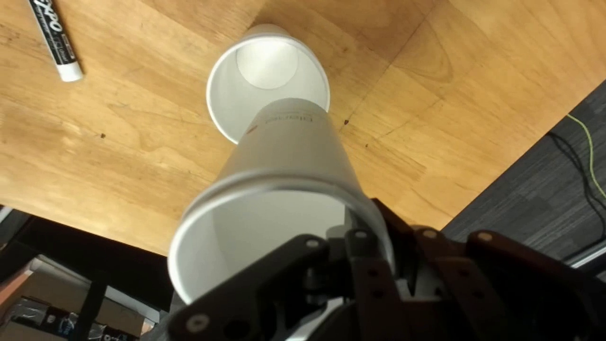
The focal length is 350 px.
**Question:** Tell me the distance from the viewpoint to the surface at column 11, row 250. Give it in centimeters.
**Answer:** 96.2

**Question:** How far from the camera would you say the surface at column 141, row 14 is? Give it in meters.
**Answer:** 0.319

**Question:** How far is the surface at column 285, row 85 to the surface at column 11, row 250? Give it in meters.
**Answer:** 1.043

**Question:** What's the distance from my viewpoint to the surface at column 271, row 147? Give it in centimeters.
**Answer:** 15.1

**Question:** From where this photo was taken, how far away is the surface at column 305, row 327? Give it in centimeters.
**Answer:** 11.5

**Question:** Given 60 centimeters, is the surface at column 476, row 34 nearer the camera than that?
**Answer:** Yes

